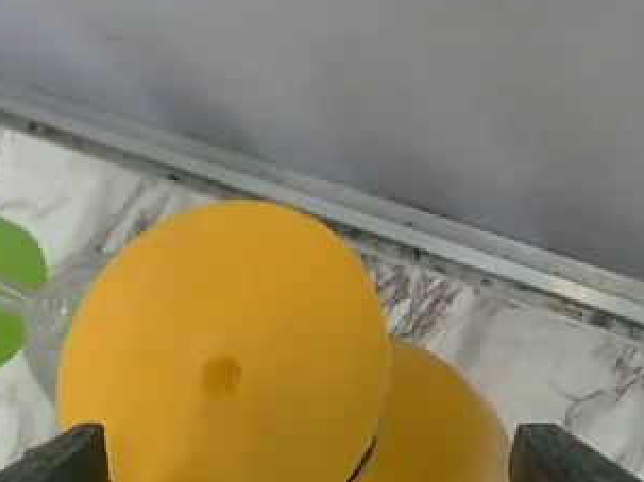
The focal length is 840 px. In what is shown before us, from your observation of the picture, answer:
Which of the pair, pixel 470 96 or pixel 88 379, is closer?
pixel 88 379

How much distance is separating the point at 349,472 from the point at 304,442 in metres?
0.01

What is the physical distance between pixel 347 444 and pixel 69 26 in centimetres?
39.4

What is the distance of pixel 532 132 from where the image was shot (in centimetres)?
35.7

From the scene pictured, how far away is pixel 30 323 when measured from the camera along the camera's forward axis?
0.936 ft

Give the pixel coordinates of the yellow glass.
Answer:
[222,372]

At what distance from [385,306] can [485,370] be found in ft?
0.21

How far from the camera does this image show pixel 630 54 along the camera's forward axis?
0.899ft

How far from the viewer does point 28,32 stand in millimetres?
526

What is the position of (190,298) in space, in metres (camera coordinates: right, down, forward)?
(-0.027, 0.012, 0.173)

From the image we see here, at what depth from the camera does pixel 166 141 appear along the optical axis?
57.6 cm

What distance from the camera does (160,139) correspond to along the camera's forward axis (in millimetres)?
579

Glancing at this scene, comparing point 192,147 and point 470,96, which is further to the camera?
point 192,147

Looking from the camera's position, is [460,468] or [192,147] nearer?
[460,468]

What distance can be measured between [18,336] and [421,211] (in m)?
0.24

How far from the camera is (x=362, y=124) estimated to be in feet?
1.41

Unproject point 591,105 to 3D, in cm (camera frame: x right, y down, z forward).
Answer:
(10.0, -5.0, 31.4)

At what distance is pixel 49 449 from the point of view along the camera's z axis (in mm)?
128
